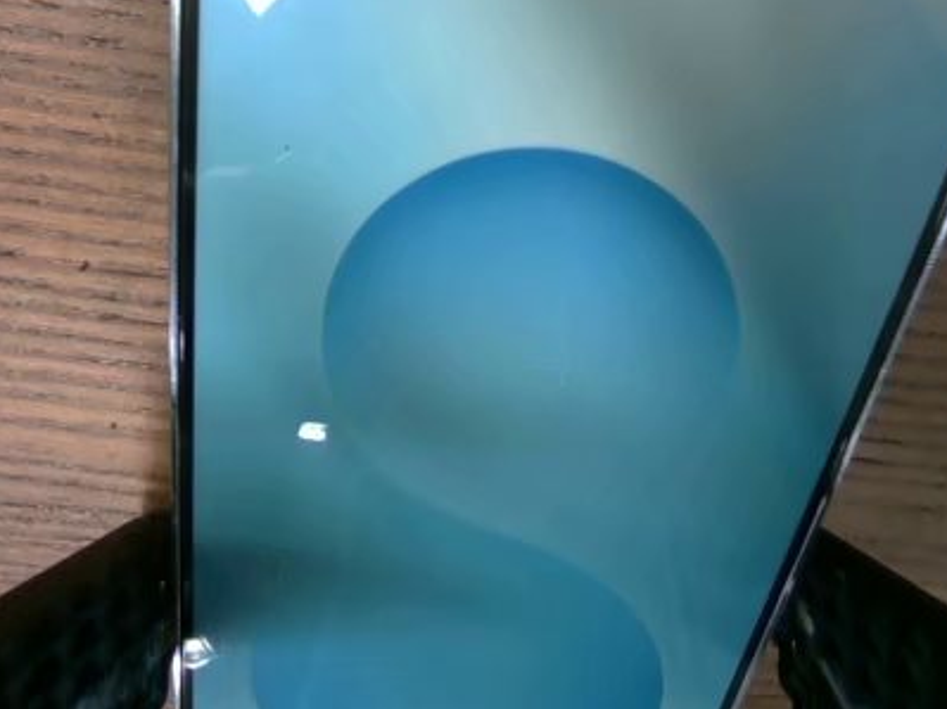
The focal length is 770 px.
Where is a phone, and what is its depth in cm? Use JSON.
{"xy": [592, 93], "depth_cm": 6.9}
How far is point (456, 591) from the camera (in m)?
0.09
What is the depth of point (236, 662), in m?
0.09
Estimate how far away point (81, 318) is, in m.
0.09
